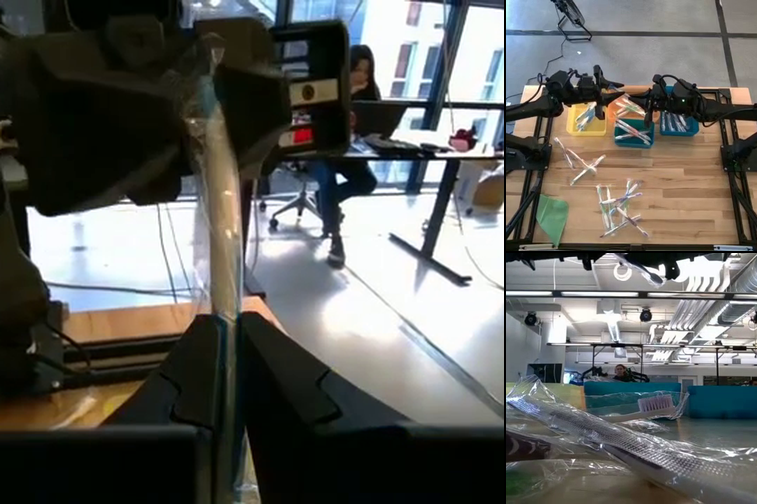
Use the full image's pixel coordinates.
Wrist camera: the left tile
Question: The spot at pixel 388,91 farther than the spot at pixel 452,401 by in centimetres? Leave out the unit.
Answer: 212.5

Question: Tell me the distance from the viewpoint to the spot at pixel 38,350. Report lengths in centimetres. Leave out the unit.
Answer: 56.2

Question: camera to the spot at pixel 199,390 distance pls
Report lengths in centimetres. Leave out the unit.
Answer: 6.7

